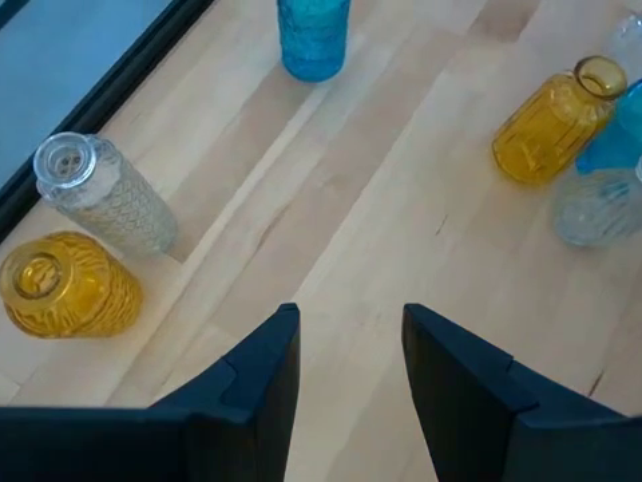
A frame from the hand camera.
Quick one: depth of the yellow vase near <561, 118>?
Approximately 12.3 in.
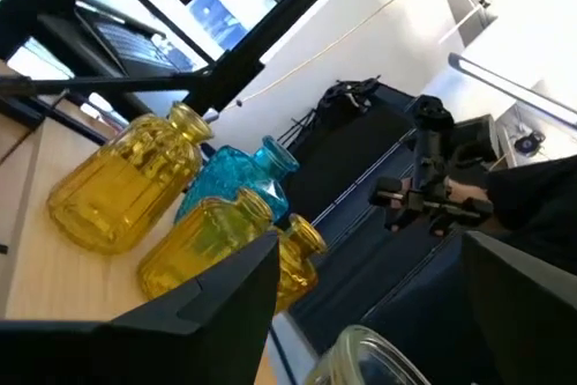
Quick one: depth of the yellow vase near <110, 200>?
Approximately 9.3 in.
